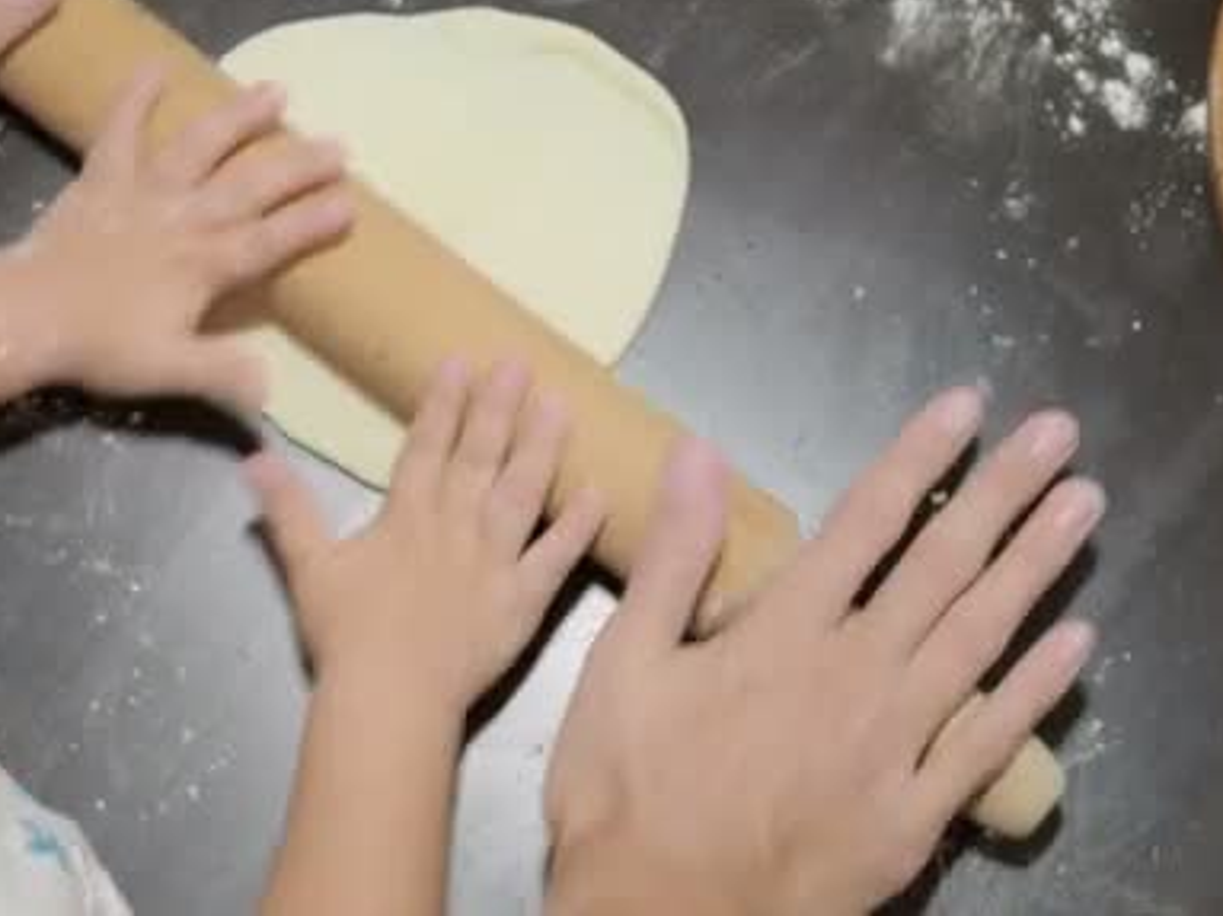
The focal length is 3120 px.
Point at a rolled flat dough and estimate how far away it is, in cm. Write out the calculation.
Position in the image: (483, 180)
Edge pixels: (253, 336), (646, 75)
Size in pixels = √((646 - 253)² + (336 - 75)²) = 472 px
Actual size ≈ 14.0 cm
Distance from the camera = focal length × actual size / size in pixels = 3120 × 14.0 / 472 = 92.5 cm
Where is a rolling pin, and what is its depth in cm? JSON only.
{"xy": [397, 314], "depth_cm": 87.8}
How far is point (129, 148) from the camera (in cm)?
89.9
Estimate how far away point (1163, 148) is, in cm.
93.2
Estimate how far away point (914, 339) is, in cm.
92.2
